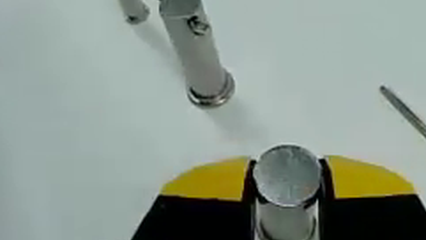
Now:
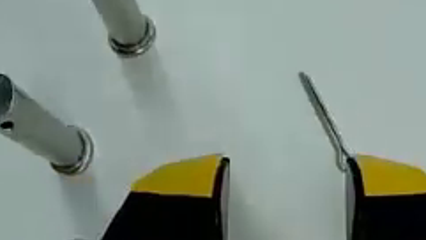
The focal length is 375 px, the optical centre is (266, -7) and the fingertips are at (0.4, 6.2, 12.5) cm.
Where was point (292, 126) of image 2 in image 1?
[380, 136]
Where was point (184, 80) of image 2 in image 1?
[275, 120]
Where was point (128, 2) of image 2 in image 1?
[209, 54]
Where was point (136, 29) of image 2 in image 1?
[217, 80]
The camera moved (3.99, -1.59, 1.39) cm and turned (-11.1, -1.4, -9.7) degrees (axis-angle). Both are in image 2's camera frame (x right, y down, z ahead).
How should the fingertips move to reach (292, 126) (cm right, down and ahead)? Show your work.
Same point in image 1: (380, 136)
Lens distortion: too large to triangulate
Estimated depth ≈ 16.5 cm
Right of the camera ≈ 1.2 cm
Down from the camera ≈ 6.1 cm
From the fingertips = (right, down, depth) - fingertips = (1.2, 6.1, 16.5) - (0.4, 6.2, 12.5) = (0.8, -0.1, 4.0) cm
Would closing now pinch that exact spot? no
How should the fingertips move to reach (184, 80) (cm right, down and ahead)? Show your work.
Same point in image 1: (275, 120)
Lens distortion: small
Corrected for the turn = (275, 120) rotated by (11.1, 1.4, 9.7) degrees = (269, 44)
Parallax in x = 269 - 184 = 85 px
Pixels from centre = 269 - 266 = 3 px
Depth = (focal length × move right - pixels from centre × move ahead) / parallax = (375 × 3.99 - 3 × 1.39) / 85 = (1496.25 - 4.17) / 85 = 1492.08 / 85 = 17.6 cm
Right of the camera ≈ -4.0 cm
Down from the camera ≈ 4.2 cm
From the fingertips = (right, down, depth) - fingertips = (-4.0, 4.2, 17.6) - (0.4, 6.2, 12.5) = (-4.4, -2.0, 5.1) cm
Would closing now pinch that exact spot? no
